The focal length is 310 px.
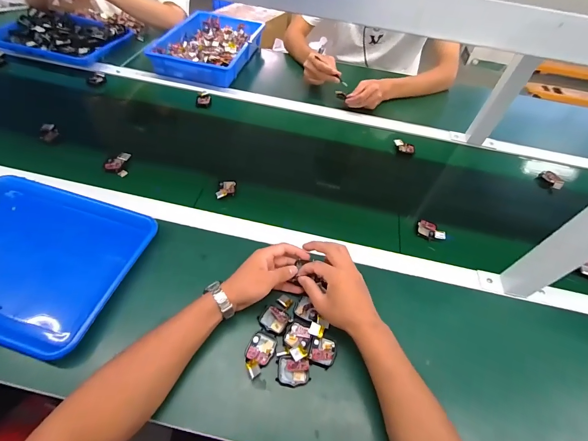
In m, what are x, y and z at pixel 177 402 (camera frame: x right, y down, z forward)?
(-0.153, 0.240, 0.407)

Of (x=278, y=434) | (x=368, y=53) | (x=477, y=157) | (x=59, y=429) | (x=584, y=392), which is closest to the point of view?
(x=59, y=429)

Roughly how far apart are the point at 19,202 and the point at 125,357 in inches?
15.69

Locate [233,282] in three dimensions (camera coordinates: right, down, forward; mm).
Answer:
(-87, 90, 445)

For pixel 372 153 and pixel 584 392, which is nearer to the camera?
pixel 584 392

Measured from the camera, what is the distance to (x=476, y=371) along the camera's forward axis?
47.1 centimetres

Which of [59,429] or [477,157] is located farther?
[477,157]

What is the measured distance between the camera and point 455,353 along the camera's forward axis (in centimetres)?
49.3

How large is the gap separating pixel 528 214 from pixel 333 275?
663 mm

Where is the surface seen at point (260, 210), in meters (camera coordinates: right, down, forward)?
(-0.070, -0.021, 0.640)

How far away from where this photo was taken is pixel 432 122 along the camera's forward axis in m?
0.882

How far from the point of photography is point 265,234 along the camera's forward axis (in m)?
1.308

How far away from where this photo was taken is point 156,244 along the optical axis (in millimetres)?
526

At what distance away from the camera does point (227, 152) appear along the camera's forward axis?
0.811 metres

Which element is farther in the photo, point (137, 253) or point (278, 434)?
point (137, 253)

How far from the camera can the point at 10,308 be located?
45.9 centimetres

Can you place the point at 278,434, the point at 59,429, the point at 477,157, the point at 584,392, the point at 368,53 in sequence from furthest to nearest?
the point at 368,53, the point at 477,157, the point at 584,392, the point at 278,434, the point at 59,429

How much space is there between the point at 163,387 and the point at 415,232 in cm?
50.0

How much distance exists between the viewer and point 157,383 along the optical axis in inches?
14.95

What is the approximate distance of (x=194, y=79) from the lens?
0.871 meters

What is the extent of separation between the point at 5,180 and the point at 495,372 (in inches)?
34.82

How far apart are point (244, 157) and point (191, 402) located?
23.12 inches

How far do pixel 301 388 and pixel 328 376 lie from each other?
4.2cm
